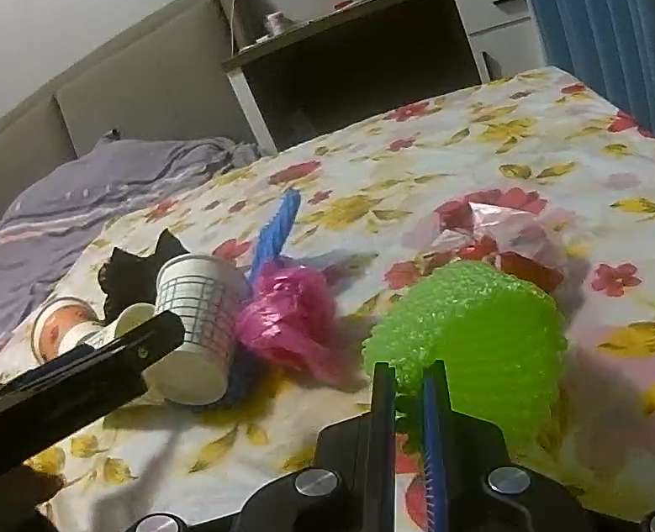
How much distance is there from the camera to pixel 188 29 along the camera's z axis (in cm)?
176.7

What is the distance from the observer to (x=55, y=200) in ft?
5.895

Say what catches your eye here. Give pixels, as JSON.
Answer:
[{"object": "green foam net", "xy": [470, 337]}]

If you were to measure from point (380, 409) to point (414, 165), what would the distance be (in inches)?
17.38

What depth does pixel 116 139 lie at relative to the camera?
6.282ft

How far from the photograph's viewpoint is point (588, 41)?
35.20 inches

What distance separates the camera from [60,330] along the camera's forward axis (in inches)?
14.96

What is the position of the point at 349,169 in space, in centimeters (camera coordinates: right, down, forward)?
(2.4, -11.1, 59.0)

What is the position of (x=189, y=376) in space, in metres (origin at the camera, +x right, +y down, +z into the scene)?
(-0.082, 0.064, 0.294)

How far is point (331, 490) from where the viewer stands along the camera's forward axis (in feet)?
0.260

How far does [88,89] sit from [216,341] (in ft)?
6.759

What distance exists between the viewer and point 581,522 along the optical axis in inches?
2.49

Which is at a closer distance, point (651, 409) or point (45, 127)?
point (651, 409)

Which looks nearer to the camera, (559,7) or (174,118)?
(559,7)

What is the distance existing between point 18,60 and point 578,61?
244.2 cm

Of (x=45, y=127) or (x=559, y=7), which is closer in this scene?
(x=559, y=7)

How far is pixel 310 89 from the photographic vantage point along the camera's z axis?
69.47 inches

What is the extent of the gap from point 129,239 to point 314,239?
422mm
